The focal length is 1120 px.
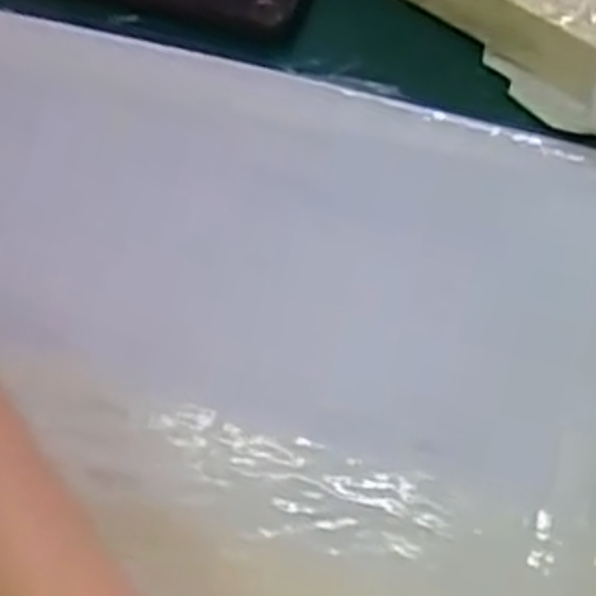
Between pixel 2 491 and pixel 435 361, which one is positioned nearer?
pixel 2 491

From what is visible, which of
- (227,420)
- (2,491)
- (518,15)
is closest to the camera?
(2,491)

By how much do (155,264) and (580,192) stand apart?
6.03 inches

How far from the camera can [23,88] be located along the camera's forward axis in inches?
17.94

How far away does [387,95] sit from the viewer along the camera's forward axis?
437mm

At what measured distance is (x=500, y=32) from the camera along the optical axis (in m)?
0.432

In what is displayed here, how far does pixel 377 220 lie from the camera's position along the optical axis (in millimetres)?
399

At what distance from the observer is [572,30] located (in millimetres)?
407

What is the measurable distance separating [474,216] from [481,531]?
0.111 metres

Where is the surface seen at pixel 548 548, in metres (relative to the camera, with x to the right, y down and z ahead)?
(0.078, 0.078, 0.349)

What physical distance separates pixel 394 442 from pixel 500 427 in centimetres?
3.5

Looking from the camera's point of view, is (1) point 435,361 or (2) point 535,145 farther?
(2) point 535,145

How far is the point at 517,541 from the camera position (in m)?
0.349

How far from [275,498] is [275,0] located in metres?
0.207

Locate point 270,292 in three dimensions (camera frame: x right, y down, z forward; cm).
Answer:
(-1.0, -0.2, 39.4)

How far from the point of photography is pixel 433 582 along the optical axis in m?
0.346

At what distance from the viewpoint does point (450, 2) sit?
1.430ft

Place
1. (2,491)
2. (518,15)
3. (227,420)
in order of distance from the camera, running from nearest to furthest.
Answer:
(2,491) → (227,420) → (518,15)

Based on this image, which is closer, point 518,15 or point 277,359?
point 277,359

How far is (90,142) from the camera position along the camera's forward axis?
1.434 ft

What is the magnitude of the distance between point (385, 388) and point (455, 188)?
80mm

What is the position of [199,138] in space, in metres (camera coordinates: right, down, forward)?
(-0.038, -0.061, 0.429)

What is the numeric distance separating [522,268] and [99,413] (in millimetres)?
151
